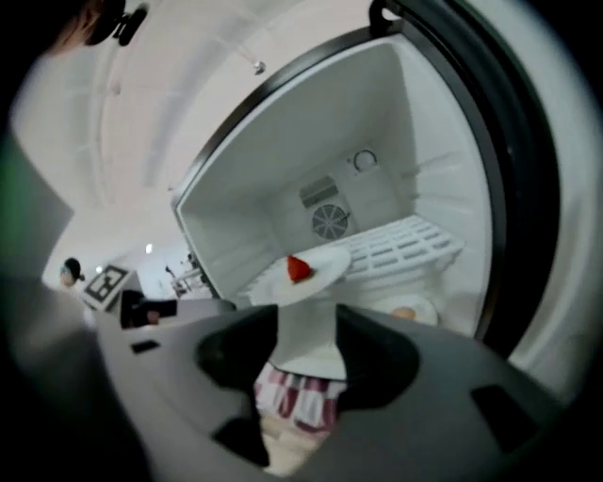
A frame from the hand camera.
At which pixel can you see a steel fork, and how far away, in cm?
Not visible.
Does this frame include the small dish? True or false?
True.
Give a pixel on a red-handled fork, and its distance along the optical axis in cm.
No red-handled fork in this image.
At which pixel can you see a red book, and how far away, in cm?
Not in view.
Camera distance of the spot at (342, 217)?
30.7 cm.
